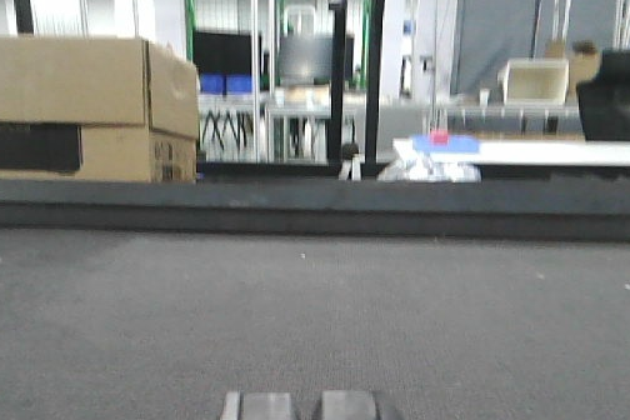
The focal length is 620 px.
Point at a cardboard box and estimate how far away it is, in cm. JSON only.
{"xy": [31, 108], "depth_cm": 94.2}
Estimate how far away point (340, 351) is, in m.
0.551
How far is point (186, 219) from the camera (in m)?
0.952
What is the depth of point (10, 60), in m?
0.927
